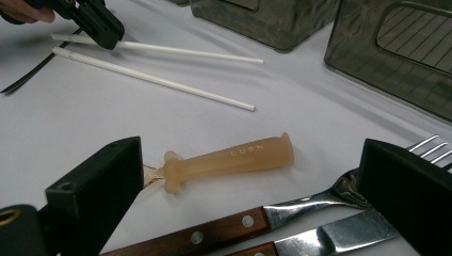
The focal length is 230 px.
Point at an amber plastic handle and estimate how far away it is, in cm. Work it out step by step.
Location: (265, 154)
Edge pixels: (163, 174), (292, 147)
Size in pixels = √((292 - 163)² + (174 - 147)²) = 132 px
Actual size ≈ 7.9 cm
Distance = focal length × actual size / size in pixels = 230 × 7.9 / 132 = 13.8 cm
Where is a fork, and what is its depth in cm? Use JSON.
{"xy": [198, 239], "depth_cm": 11.5}
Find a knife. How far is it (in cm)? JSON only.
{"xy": [362, 229], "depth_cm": 11.3}
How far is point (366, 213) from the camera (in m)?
0.118
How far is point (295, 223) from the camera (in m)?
0.122
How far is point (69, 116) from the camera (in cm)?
19.5
